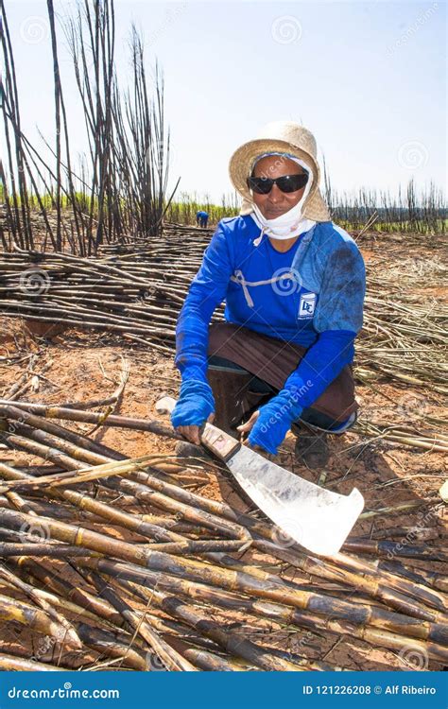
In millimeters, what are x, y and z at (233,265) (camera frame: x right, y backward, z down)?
(38, -2164, -341)

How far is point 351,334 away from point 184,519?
88 centimetres

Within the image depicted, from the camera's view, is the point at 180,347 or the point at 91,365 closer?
the point at 180,347

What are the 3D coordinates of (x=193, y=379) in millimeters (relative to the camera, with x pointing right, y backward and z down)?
(-103, -1897, 84)

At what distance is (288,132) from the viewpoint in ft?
6.35

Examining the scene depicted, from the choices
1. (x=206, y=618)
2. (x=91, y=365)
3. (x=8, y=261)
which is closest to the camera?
(x=206, y=618)

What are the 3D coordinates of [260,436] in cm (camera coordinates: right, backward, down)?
(11, -178, 26)

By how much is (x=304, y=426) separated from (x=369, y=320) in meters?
1.52

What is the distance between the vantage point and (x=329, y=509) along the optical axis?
159cm

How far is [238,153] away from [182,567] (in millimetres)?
1468

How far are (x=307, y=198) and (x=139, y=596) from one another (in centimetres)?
141

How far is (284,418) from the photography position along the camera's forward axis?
1821mm

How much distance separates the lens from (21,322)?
3.34 m

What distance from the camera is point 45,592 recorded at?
4.51ft

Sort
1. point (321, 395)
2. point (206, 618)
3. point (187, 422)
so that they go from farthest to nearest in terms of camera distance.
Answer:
point (321, 395) > point (187, 422) > point (206, 618)

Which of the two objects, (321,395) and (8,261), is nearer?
(321,395)

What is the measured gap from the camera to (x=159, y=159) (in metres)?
6.38

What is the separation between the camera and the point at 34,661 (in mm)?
1265

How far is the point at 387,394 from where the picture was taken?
2.88 meters

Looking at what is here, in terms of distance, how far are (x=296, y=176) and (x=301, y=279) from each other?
362mm

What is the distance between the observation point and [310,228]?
2.09 metres

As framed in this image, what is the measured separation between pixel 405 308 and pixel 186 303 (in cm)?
222

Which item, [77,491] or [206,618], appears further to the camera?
[77,491]
